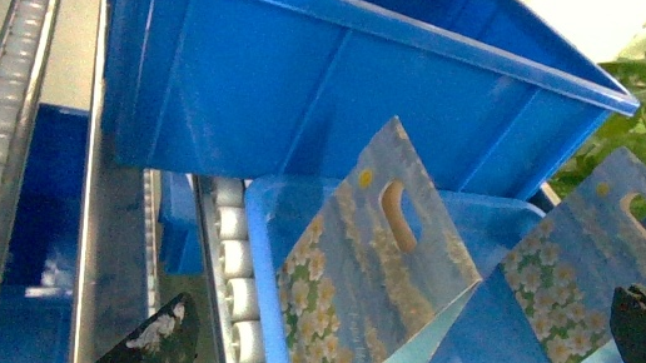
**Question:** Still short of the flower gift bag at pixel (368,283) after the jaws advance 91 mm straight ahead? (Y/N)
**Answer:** Y.

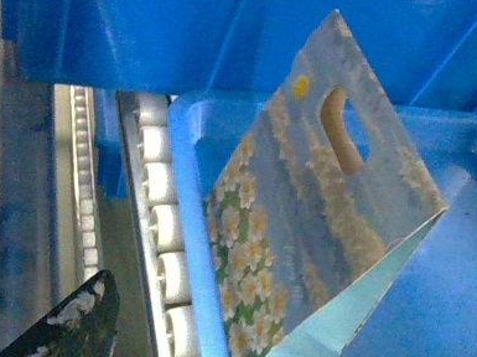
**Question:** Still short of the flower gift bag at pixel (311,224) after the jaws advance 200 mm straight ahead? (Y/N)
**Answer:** N.

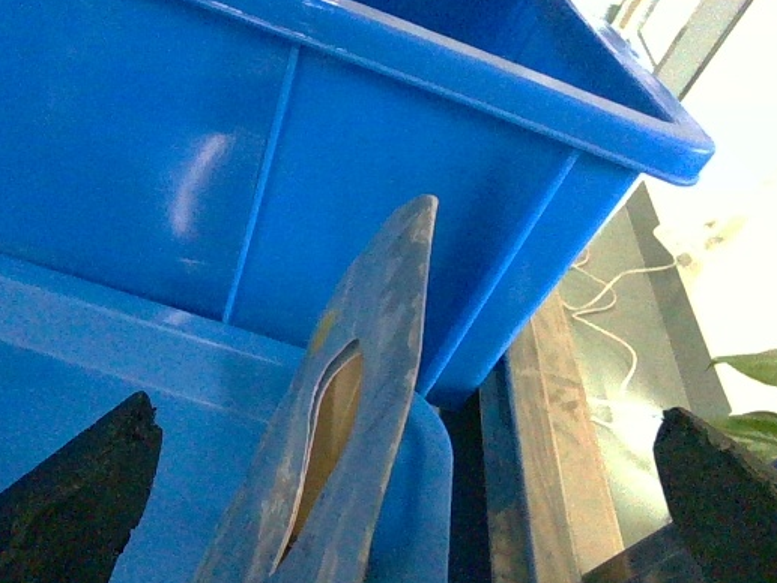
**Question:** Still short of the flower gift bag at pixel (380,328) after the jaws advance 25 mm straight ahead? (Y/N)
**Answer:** N.

